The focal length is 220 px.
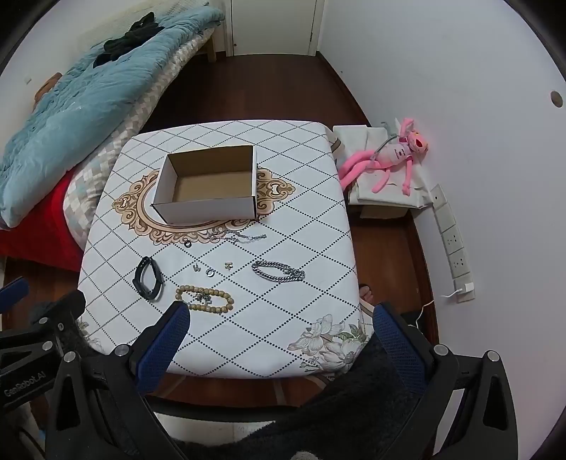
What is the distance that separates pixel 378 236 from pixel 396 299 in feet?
0.930

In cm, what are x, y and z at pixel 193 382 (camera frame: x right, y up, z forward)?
(-31.3, -50.6, 61.4)

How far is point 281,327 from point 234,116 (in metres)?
1.254

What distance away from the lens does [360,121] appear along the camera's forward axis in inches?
46.42

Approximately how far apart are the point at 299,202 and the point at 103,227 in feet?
1.420

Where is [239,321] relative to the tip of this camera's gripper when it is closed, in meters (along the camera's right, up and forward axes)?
(-0.066, -0.090, 0.191)

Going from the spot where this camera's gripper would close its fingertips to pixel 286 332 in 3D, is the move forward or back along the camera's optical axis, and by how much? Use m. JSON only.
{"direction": "forward", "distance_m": 0.190}

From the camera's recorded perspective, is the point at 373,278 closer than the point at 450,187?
No

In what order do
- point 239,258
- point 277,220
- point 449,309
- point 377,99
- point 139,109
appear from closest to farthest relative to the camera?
1. point 239,258
2. point 277,220
3. point 139,109
4. point 449,309
5. point 377,99

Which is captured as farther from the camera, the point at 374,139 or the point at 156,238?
the point at 374,139

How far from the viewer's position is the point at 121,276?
1.077ft

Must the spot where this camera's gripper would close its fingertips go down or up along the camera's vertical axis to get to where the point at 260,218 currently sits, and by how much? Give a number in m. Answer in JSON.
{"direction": "up", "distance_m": 0.076}

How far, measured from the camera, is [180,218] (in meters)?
0.361

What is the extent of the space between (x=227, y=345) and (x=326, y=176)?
0.373m

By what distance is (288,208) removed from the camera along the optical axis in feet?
1.323

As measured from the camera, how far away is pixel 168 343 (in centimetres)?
8.0

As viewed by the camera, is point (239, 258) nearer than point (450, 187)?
Yes

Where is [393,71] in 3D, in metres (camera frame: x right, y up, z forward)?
(0.542, 0.816, 0.712)

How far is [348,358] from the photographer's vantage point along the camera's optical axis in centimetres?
30.6

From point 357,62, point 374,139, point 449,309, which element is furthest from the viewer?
point 357,62

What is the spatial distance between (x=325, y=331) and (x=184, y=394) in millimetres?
646

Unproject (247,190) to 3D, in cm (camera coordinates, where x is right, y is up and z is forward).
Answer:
(-6.5, 9.6, 41.0)

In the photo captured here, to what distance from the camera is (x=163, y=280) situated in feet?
1.101

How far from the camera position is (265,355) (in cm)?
30.3

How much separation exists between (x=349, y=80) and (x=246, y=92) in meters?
0.748

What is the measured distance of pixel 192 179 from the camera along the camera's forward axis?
41.7 cm

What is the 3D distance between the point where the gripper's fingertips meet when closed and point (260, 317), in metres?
0.216
